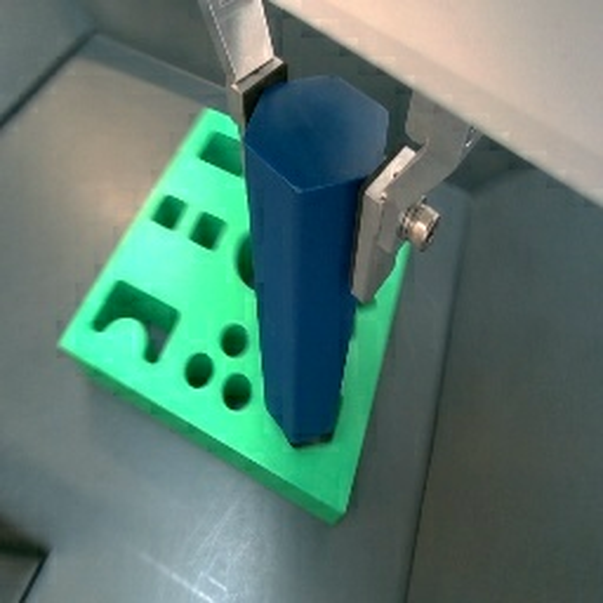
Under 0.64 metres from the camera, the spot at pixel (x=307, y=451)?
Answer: yes
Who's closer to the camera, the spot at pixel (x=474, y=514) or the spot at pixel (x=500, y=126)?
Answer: the spot at pixel (x=500, y=126)
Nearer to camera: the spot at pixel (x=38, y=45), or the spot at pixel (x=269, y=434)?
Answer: the spot at pixel (x=269, y=434)
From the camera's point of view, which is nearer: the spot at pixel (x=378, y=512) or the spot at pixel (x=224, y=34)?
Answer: the spot at pixel (x=224, y=34)
